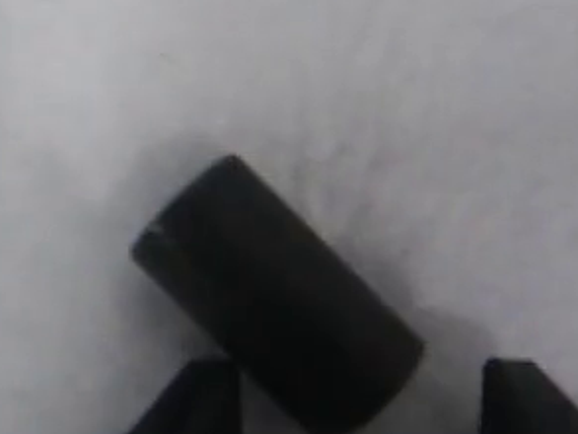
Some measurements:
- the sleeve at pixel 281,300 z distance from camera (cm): 11
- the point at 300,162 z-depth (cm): 12
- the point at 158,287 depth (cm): 11
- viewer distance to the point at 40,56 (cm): 12
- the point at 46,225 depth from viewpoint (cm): 12
